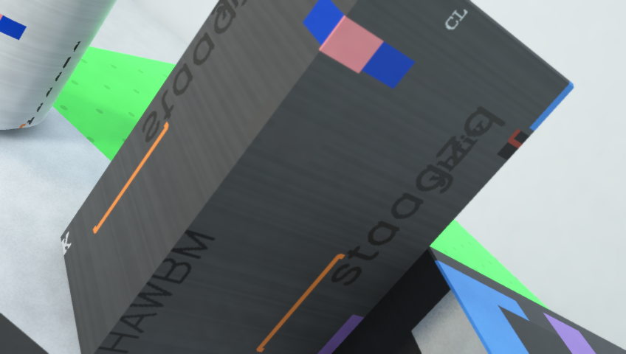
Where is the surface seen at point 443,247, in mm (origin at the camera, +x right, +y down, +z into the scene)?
(104, 56, 550)

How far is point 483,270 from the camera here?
0.569m

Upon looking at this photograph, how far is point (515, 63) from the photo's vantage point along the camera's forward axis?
204 millimetres

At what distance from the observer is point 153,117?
0.231 meters

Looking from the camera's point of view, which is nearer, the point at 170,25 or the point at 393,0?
the point at 393,0

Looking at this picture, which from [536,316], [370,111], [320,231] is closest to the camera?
[370,111]

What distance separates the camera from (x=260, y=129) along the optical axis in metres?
0.183

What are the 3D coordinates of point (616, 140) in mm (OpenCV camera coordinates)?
(1491, -180, 3404)

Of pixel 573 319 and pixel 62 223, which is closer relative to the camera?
pixel 62 223

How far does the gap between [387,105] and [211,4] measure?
11.097 ft

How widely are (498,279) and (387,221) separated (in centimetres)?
38.1

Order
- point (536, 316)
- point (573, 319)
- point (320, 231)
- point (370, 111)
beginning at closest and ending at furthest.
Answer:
point (370, 111) < point (320, 231) < point (536, 316) < point (573, 319)

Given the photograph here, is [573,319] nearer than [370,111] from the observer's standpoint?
No

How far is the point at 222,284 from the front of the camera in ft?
0.704

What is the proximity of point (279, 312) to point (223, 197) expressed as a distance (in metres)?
0.059

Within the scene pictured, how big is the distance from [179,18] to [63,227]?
132.26 inches

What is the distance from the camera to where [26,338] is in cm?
17.6

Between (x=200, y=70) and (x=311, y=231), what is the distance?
61 millimetres

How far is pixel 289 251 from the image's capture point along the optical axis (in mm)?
217

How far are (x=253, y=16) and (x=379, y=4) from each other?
4.6 centimetres

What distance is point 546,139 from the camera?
3443 millimetres

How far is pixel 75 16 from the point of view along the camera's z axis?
0.868ft

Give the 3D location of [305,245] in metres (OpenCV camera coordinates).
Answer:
(-0.002, 0.022, 0.218)
